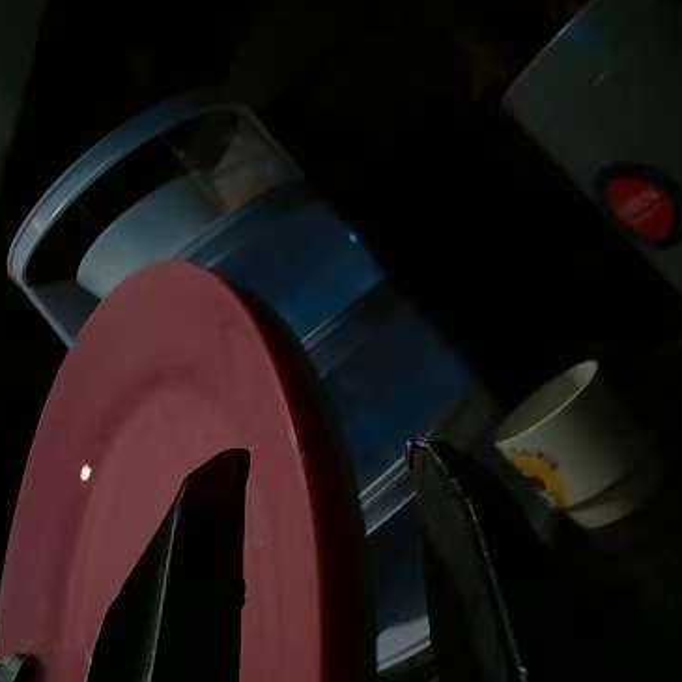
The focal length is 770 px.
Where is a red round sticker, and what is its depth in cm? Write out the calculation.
Pixel: (641, 202)
Endpoints: (603, 183), (678, 225)
Size in pixels = sqrt((678 - 603)^2 + (225 - 183)^2) = 86 px
True size ≈ 3.7 cm
Distance = focal length * true size / size in pixels = 770 * 3.7 / 86 = 33.1 cm
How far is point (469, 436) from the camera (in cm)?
57.6
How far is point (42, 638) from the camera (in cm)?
27.8
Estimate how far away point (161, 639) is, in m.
0.072
